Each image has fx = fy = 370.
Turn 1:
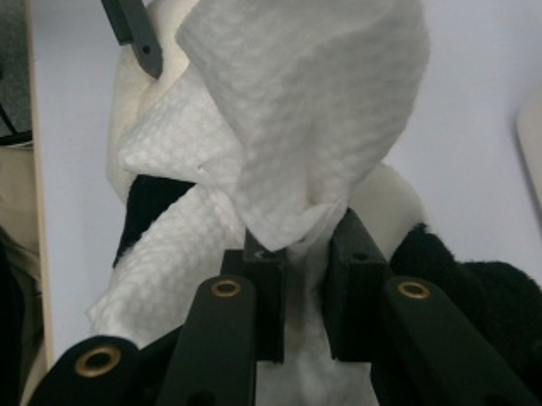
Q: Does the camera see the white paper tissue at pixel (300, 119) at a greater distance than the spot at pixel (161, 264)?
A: no
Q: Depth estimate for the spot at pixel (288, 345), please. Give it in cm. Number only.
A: 9.2
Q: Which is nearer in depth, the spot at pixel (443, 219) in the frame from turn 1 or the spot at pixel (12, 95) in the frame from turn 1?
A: spot at pixel (443, 219) in the frame from turn 1
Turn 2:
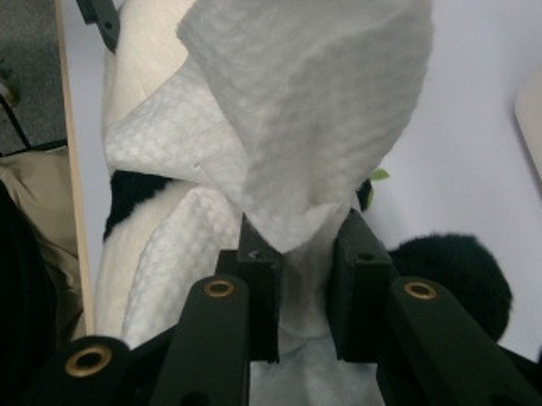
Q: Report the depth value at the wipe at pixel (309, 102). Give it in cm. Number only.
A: 7.0
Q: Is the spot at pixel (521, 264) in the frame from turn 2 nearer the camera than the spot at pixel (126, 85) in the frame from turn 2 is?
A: no
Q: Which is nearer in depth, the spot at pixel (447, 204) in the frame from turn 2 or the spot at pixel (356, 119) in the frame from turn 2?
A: spot at pixel (356, 119) in the frame from turn 2
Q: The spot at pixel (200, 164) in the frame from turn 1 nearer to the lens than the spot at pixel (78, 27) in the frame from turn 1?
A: yes
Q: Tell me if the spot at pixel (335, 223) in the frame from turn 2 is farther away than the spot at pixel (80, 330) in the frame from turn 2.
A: no
